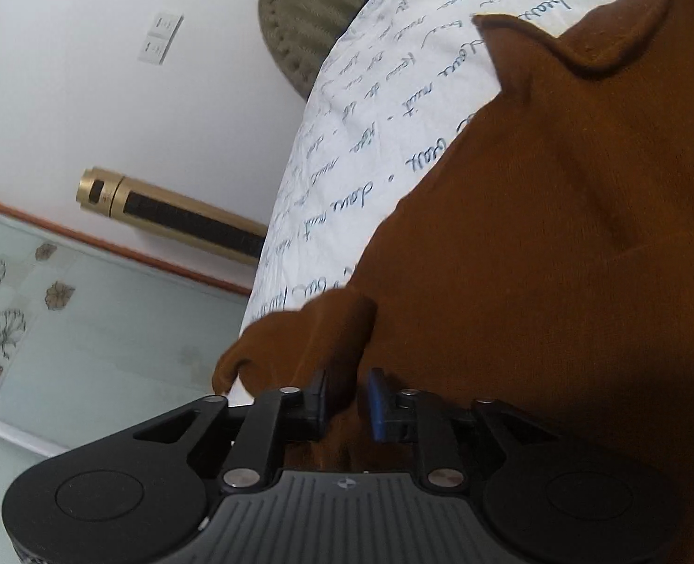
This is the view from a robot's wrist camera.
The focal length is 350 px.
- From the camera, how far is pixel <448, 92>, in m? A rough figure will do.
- 0.22 metres.
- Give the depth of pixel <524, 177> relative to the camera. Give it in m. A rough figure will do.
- 0.14 metres.
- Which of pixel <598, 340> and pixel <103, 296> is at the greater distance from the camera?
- Pixel <103, 296>.
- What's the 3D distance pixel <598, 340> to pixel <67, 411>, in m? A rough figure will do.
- 0.91 metres.
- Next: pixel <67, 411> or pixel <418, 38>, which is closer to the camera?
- Pixel <418, 38>.
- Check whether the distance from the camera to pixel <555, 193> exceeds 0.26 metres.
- No.
